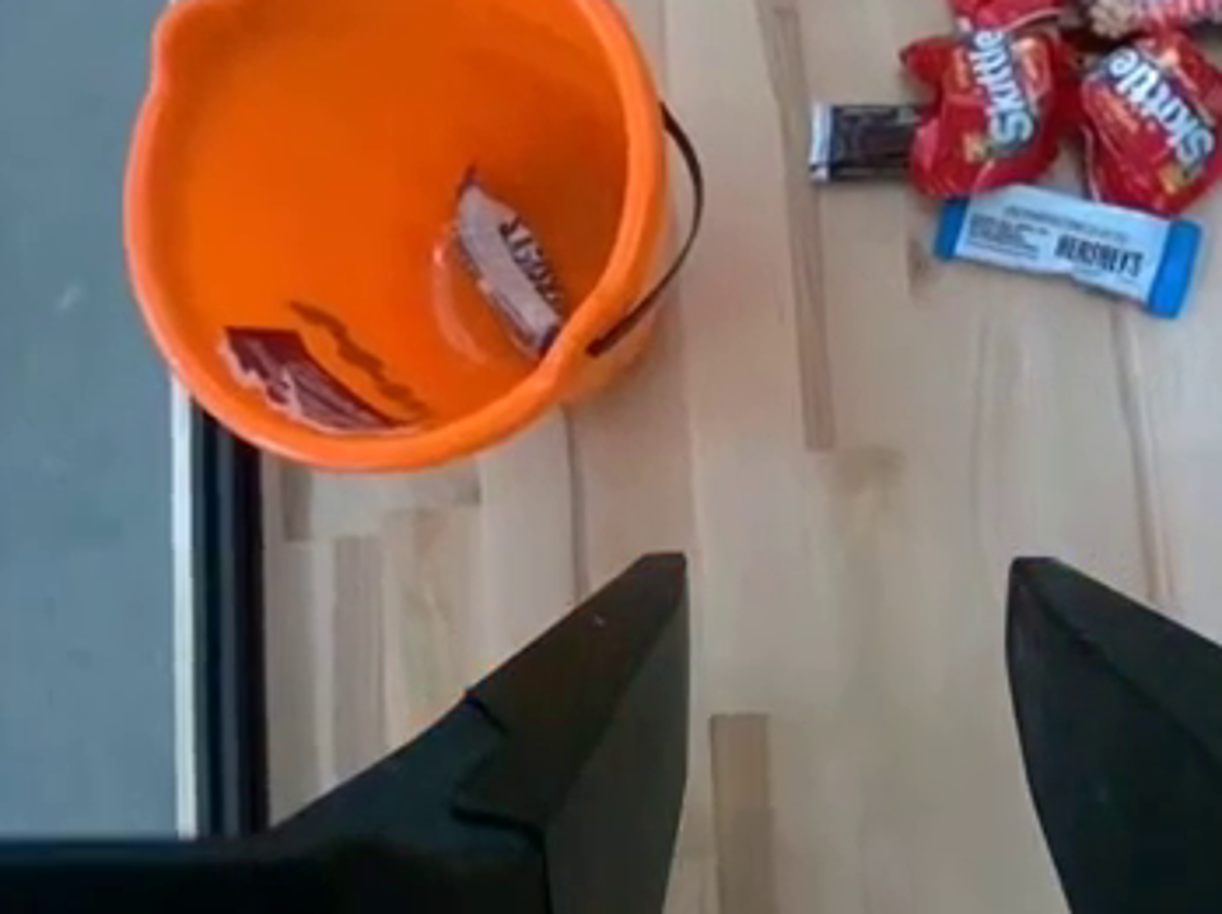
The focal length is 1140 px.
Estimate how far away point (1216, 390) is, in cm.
40.7
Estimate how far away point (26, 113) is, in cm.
151.3
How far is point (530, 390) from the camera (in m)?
0.31
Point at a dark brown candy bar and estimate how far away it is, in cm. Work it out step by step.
Location: (859, 131)
Opposite edges: (810, 143), (908, 143)
Span in the image = 908 − 810 = 98 px
Real span ≈ 3.7 cm
Depth = focal length × real span ÷ span in the image = 1140 × 3.7 ÷ 98 = 43.0 cm
